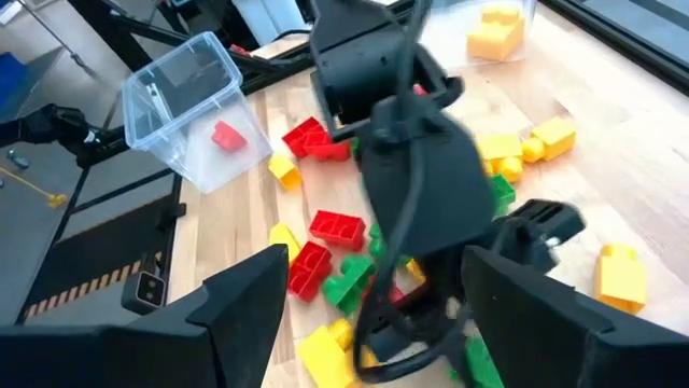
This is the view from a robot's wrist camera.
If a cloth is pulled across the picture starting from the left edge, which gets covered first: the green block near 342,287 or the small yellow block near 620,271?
The green block.

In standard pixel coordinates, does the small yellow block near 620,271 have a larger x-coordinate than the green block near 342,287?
Yes.

